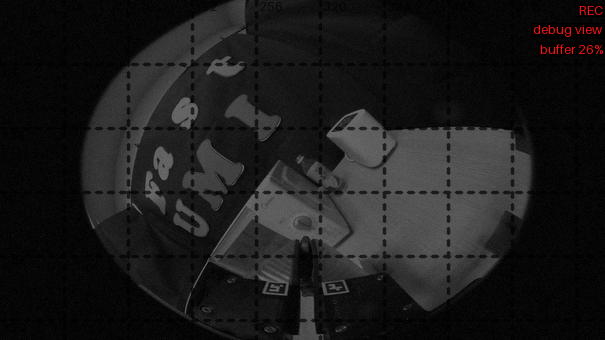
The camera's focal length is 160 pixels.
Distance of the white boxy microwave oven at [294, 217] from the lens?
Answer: 29.2 cm.
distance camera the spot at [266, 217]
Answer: 29.1 cm.
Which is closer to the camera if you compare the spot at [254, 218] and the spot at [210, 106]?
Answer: The spot at [254, 218].
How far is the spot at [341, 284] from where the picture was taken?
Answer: 5.6 cm.
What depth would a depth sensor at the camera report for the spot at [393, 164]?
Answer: 36.0 cm.
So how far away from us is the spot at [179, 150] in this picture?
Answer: 68.3 cm.
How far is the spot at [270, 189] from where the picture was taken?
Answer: 27.9 cm.
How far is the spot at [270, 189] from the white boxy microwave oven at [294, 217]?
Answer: 7.8 cm.
